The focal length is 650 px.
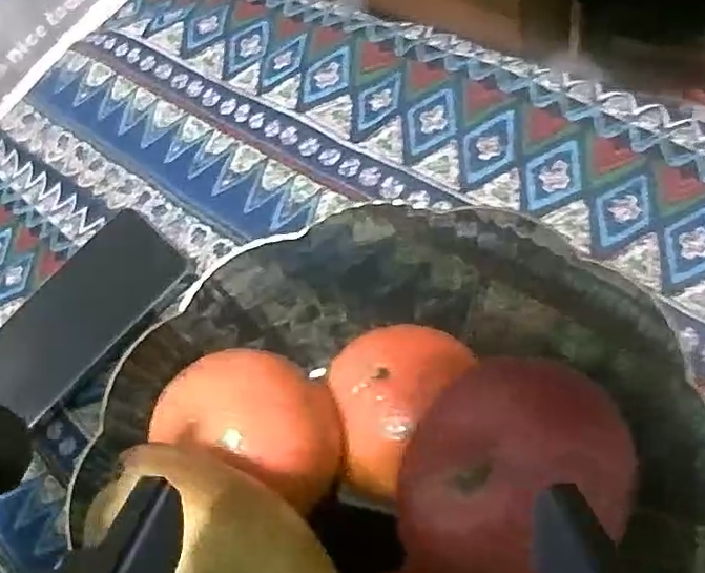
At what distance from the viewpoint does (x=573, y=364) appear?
0.260 metres

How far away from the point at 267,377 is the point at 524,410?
8.1cm

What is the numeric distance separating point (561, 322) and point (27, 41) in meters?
0.460

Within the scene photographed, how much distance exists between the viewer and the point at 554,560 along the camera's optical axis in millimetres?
99

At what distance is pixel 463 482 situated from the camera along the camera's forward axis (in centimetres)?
15.9

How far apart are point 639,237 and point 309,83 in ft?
0.660

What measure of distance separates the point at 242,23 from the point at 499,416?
33.0cm

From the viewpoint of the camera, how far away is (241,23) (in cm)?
39.6

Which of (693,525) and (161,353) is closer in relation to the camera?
(693,525)

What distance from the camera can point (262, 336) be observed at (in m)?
0.313

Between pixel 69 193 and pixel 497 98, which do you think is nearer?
pixel 497 98

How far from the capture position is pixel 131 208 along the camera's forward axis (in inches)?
14.44

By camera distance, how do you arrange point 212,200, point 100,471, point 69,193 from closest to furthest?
point 100,471 < point 212,200 < point 69,193

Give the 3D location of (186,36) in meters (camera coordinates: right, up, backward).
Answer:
(-0.110, 0.168, -0.401)

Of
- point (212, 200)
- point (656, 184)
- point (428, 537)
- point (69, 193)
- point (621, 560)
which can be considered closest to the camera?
point (621, 560)

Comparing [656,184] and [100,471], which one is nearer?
[100,471]

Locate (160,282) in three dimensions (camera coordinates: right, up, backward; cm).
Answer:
(-10.2, 0.3, -33.6)

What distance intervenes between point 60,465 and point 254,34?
0.283 metres

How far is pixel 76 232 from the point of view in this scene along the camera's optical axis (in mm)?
377

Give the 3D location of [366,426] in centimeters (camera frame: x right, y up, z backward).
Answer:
(0.5, -4.7, -21.5)

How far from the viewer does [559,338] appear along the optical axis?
267 mm

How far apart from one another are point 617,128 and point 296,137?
172 mm

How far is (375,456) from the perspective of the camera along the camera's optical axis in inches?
8.33
